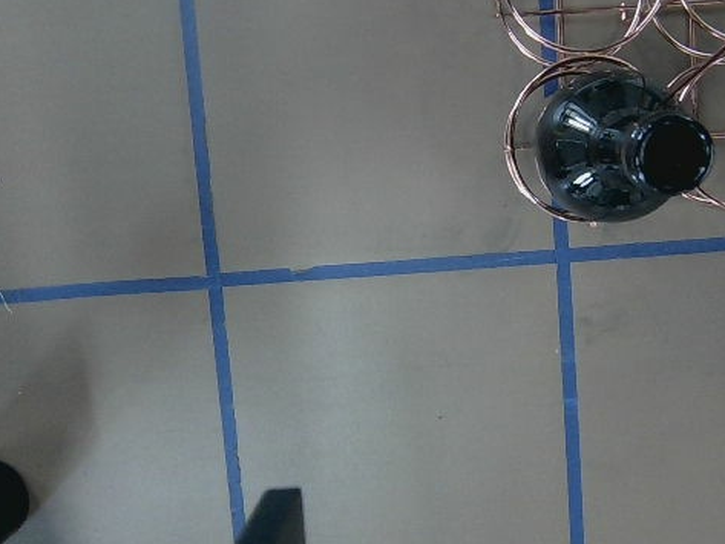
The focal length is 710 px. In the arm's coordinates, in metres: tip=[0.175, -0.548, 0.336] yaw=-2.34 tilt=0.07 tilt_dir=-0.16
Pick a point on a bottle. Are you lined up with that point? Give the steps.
Bottle: at (655, 157)
Spot straight below the gripper: (501, 303)
Gap right in the picture ≈ 0.049 m
Gap up in the picture ≈ 0.081 m
Picture right, in the arm's axes = (cos(yaw), sin(yaw)) = (cos(-2.34), sin(-2.34)) = (-0.696, -0.718)
Picture up, in the arm's axes = (-sin(yaw), cos(yaw)) = (0.718, -0.696)
Move = gap right · picture right + gap up · picture up = 0.049 · (-0.696, -0.718) + 0.081 · (0.718, -0.696) = (0.024, -0.092) m
Goal = tip + move = (0.175, -0.548) + (0.024, -0.092) = (0.199, -0.640) m
Distance to move = √(0.024² + (-0.092)²) = 0.095 m
Lined up (within 0.02 m)? 0.095 ≥ 0.02, so no
